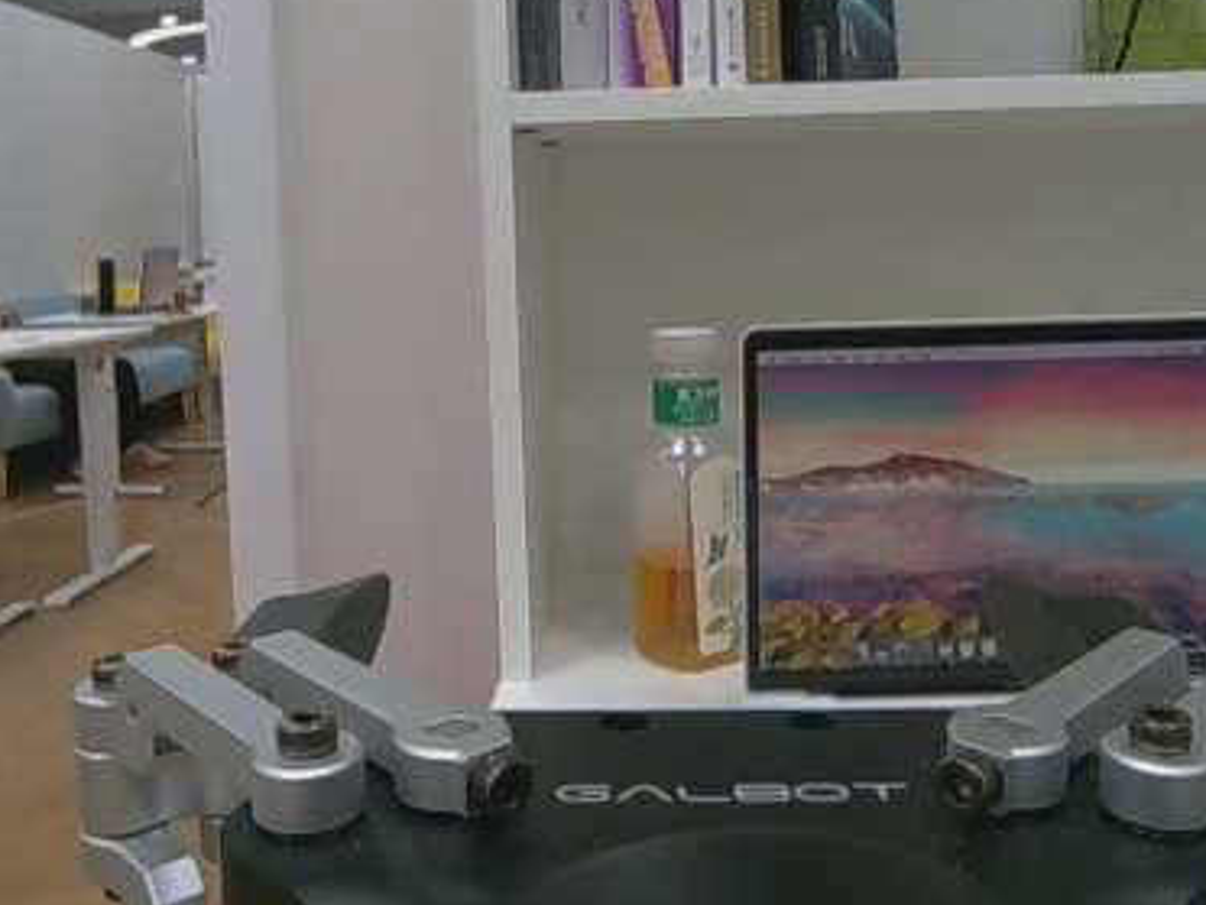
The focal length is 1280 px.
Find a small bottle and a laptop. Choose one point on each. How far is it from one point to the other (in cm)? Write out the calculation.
Small bottle: pixel (688, 501), depth ≈ 74.7 cm
Laptop: pixel (983, 497), depth ≈ 65.9 cm
Difference in the image plane ≈ 14.9 cm
Depth difference = 74.7 − 65.9 = 8.8 cm
Distance = √(difference in the image plane² + depth difference²) = √(14.9² + 8.8²) = 17.3 cm
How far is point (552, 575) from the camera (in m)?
0.907
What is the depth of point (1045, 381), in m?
0.644
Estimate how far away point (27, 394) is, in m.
4.949
